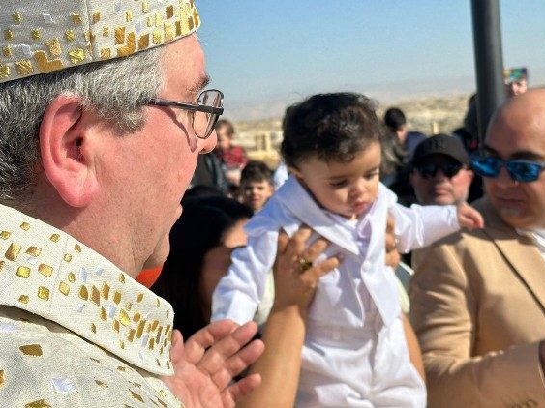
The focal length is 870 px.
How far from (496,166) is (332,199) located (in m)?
0.82

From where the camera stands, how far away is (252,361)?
2314 millimetres

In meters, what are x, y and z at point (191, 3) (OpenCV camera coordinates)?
(-0.15, -0.37, 1.59)

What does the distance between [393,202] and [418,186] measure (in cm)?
240

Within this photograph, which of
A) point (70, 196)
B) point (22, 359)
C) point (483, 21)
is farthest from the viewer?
point (483, 21)

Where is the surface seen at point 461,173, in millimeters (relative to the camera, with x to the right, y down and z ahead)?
(1263, -204, 5879)

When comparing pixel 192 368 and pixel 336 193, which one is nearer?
pixel 192 368

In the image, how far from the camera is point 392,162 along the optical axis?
616 cm

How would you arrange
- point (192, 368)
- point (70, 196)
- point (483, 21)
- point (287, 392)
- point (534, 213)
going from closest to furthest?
point (70, 196) < point (192, 368) < point (287, 392) < point (534, 213) < point (483, 21)

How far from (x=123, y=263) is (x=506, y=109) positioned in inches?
105

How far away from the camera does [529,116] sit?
12.1ft

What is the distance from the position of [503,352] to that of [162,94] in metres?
2.20

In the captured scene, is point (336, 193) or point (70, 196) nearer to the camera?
point (70, 196)

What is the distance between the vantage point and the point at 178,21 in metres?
1.50

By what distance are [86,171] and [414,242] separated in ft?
8.00

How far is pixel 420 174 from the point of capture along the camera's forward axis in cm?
598

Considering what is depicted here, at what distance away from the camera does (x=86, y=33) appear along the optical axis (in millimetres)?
1341

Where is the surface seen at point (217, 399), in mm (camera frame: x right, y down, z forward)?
(-133, 474, 2098)

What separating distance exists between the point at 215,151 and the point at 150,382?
8101 mm

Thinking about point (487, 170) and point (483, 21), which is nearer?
point (487, 170)

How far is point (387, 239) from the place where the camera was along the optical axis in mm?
3460

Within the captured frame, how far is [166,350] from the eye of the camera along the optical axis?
146 cm

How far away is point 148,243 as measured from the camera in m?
1.48
